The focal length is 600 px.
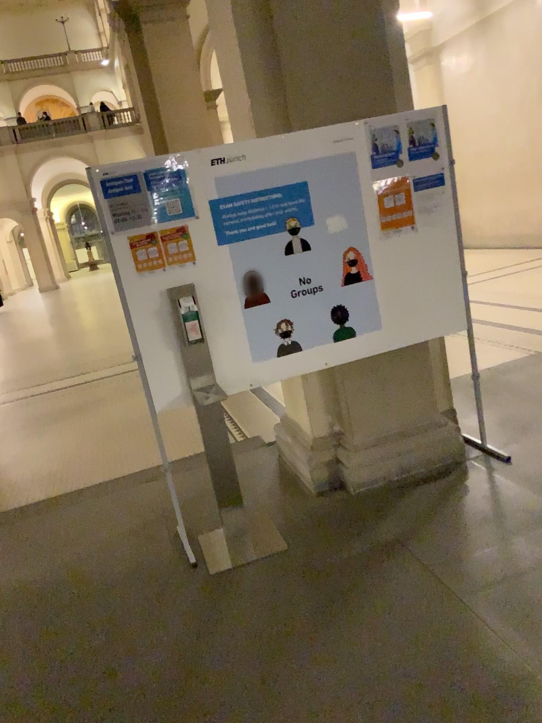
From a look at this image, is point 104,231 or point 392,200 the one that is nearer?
point 104,231

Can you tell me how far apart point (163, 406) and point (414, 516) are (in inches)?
53.7

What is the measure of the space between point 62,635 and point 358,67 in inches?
119

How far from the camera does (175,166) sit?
2789 mm

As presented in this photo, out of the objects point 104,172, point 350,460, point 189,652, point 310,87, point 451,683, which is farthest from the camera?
point 350,460

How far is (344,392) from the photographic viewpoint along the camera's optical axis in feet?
11.0

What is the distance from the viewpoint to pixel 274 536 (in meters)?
3.04

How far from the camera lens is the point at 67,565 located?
3201mm

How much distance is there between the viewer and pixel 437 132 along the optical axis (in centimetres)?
313

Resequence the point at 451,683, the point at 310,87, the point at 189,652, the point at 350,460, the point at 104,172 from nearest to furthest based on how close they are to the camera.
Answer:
the point at 451,683 → the point at 189,652 → the point at 104,172 → the point at 310,87 → the point at 350,460

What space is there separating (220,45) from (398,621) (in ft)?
9.32

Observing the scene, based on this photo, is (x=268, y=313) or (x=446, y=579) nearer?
(x=446, y=579)

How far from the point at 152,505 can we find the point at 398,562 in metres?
1.67

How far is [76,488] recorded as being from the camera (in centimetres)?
424

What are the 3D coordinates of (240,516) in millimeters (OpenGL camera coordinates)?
(-165, -906, -3312)

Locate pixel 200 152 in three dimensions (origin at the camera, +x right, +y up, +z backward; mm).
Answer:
(-329, 956, -2838)

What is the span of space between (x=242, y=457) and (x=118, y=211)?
6.54 feet

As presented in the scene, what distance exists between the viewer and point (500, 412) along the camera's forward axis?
4.04m

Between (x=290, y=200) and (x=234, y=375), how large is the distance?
3.02 feet

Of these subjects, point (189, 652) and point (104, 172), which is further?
point (104, 172)

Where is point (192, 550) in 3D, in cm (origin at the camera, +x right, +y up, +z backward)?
(-40, -100, -304)

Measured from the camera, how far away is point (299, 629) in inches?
91.5

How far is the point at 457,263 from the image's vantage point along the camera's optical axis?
3301 millimetres
